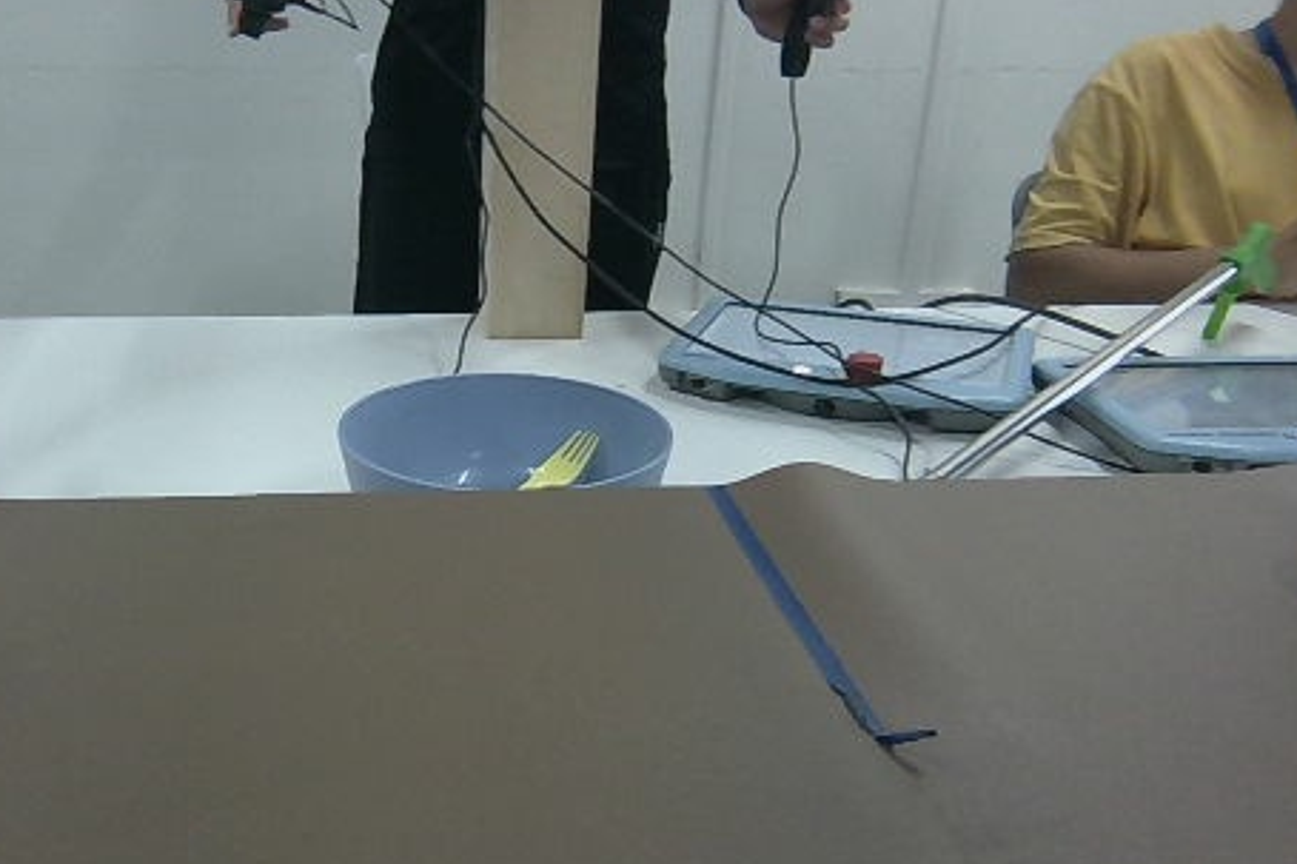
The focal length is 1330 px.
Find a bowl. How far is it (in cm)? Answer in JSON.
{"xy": [471, 432], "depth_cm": 84.8}
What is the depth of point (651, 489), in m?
0.67
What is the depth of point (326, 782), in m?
0.45
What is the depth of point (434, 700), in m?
0.49
